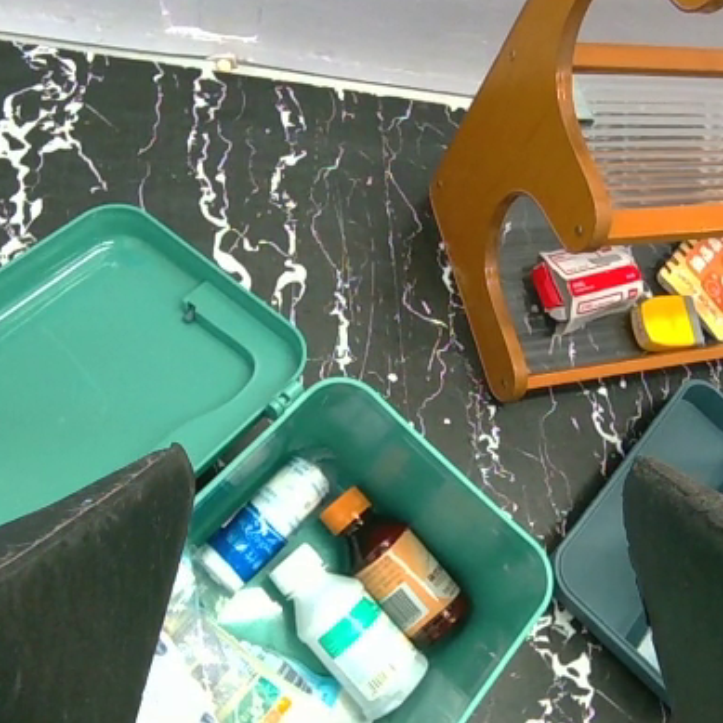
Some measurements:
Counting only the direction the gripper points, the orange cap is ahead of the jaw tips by 13.7 centimeters.
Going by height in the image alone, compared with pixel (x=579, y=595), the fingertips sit higher.
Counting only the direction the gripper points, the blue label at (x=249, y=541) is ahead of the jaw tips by 11.1 centimeters.
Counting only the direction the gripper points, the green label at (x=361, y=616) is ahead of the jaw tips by 7.5 centimeters.
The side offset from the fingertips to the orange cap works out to 3.7 centimeters left.
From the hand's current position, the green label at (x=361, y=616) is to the left.
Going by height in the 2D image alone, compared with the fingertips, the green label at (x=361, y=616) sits lower.
